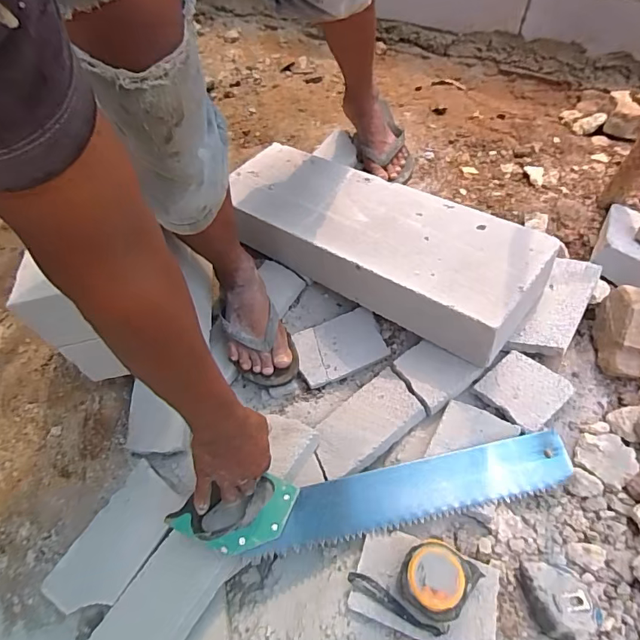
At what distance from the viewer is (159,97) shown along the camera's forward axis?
361 mm

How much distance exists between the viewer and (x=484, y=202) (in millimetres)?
908

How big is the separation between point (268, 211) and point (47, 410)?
1.728 feet

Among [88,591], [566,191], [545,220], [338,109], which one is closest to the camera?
[88,591]

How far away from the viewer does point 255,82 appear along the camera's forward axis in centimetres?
134.4

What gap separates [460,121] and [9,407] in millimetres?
1180

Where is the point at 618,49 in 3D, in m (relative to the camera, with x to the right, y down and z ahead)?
(0.826, -0.750, 1.225)

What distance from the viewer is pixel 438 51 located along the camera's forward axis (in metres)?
1.371

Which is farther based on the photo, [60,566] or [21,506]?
[21,506]

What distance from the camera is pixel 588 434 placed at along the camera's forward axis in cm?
63.4

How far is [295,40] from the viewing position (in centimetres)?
146.7

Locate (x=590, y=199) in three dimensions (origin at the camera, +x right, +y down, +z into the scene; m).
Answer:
(0.561, -0.250, 0.919)

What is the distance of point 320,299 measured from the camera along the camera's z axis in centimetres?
83.5

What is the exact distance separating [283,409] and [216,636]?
316 millimetres

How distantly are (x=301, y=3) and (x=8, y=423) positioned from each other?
2.741 feet

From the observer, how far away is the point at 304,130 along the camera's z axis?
1.159m

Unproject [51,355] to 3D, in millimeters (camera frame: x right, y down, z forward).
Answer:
(-503, 67, 827)

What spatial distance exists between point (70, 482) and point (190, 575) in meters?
0.267

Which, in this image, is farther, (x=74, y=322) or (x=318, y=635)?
(x=74, y=322)

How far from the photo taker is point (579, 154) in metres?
1.044

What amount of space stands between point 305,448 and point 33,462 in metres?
0.465

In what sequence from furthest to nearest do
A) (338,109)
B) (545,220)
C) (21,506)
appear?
(338,109), (545,220), (21,506)

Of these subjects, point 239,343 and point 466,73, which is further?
point 466,73
